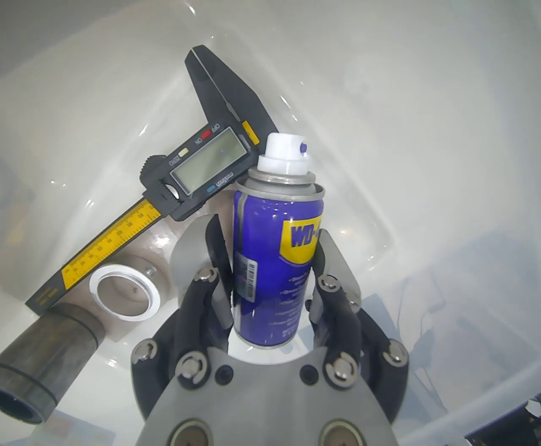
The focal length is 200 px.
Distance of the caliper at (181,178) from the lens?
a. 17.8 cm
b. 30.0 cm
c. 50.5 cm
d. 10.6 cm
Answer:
d.
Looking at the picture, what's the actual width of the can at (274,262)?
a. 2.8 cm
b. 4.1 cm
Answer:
b.
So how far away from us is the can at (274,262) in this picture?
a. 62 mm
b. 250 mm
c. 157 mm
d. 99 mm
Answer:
d.
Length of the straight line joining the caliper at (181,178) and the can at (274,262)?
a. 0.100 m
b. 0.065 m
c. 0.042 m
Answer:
b.
